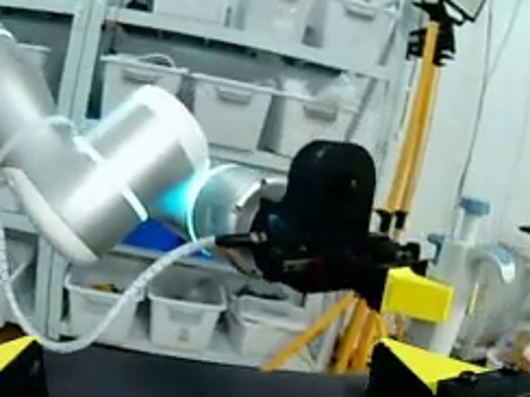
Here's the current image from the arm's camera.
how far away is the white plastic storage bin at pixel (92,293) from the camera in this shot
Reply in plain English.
I'd say 1667mm.
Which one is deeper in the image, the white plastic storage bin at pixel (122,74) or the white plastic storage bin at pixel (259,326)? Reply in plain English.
The white plastic storage bin at pixel (259,326) is the more distant one.
